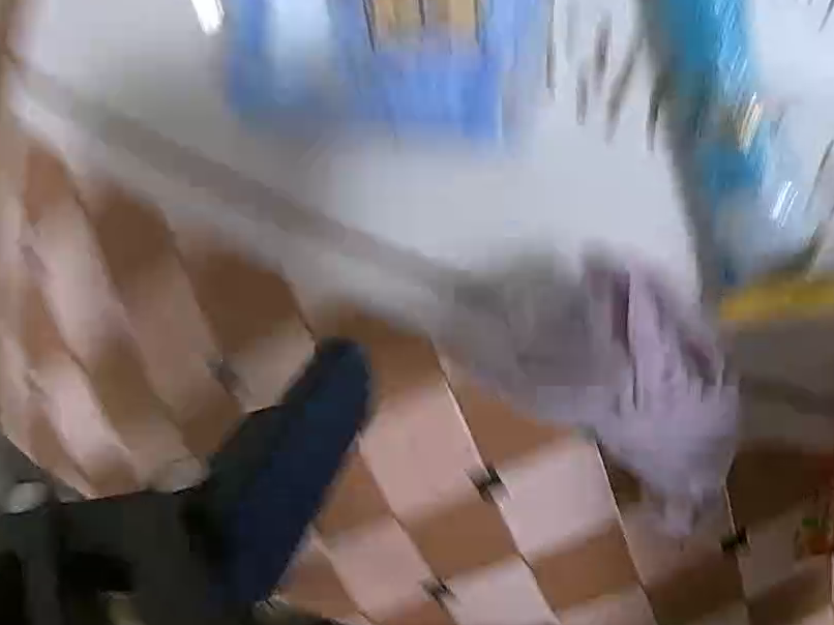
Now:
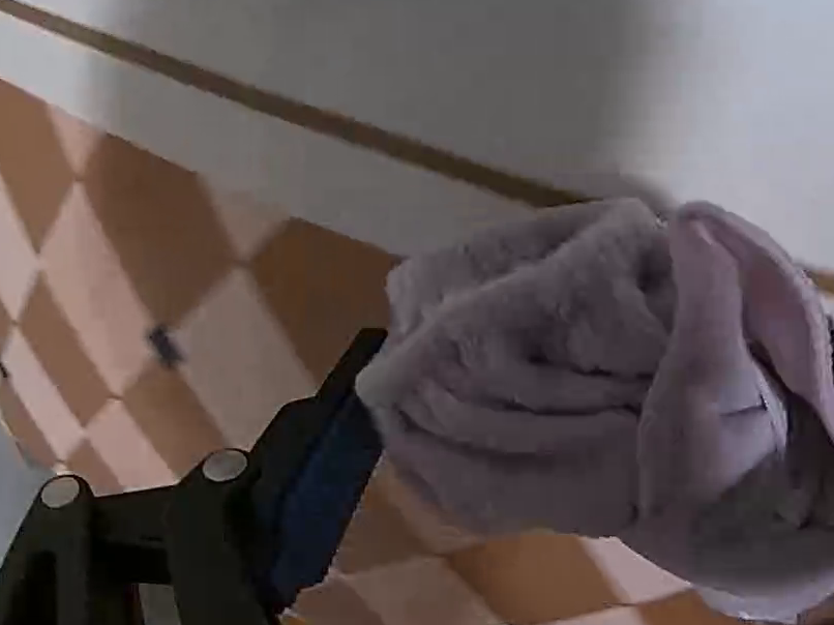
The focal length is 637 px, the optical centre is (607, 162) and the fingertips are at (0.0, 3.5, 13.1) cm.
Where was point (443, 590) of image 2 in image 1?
[395, 550]
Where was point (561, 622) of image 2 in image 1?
[475, 573]
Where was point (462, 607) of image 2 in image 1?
[407, 565]
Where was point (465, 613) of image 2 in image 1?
[409, 569]
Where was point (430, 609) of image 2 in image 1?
[384, 570]
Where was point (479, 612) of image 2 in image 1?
[419, 568]
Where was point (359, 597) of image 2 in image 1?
[330, 564]
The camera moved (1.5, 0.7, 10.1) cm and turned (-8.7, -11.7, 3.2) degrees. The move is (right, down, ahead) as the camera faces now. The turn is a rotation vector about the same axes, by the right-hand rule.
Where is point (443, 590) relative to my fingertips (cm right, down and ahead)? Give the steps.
Match in image 1: (395, 550)
Lens distortion: large, but it has little effect on this depth
Corrected for the turn = (395, 550) rotated by (8.7, 11.7, -3.2) degrees = (559, 422)
Shift in y = 422 - 590 = -168 px
Pixels from centre = 422 - 162 = 260 px
Depth = (focal length * move down - pixels from centre * move ahead) / shift = (637 * 0.7 - 260 * 10.1) / (-168) = (445.9 - 2626) / (-168) = -2180.1 / (-168) = 13.0 cm
Right of the camera: about -4.1 cm
Down from the camera: about 10.8 cm
Offset = (right, down, depth) - fingertips = (-4.1, 10.8, 13.0) - (0.0, 3.5, 13.1) = (-4.1, 7.3, -0.1) cm
Would closing now pinch that exact spot? no
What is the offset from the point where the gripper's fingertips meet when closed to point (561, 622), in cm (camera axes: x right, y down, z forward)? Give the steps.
Match in image 1: (475, 573)
Lens distortion: large, but it has little effect on this depth
Corrected for the turn = (475, 573) rotated by (8.7, 11.7, -3.2) degrees = (630, 444)
Shift in y = 444 - 622 = -178 px
Pixels from centre = 444 - 162 = 282 px
Depth = (focal length * move down - pixels from centre * move ahead) / shift = (637 * 0.7 - 282 * 10.1) / (-178) = (445.9 - 2848.2) / (-178) = -2402.3 / (-178) = 13.5 cm
Right of the camera: about -1.2 cm
Down from the camera: about 12.1 cm
Offset = (right, down, depth) - fingertips = (-1.2, 12.1, 13.5) - (0.0, 3.5, 13.1) = (-1.2, 8.6, 0.4) cm
Would closing now pinch that exact spot? no
